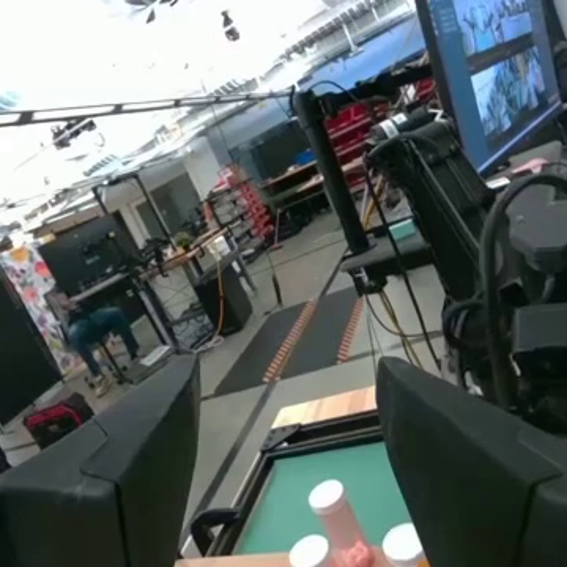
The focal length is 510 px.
Q: The pink bottle near [328, 498] — left of the gripper or not?
A: No
Q: In image space from the wrist cam, does the gripper go up or down toward the pink bottle near [328, 498]? Answer in a sentence.
A: In my own camera frame, to point at the pink bottle near [328, 498] I have to go down.
Q: Looking down the gripper's axis, how far ahead of the tips is the pink bottle near [328, 498]? Answer in a sentence.
A: The pink bottle near [328, 498] lies ahead of the gripper tips, along the gripper axis, by 7.3 inches.
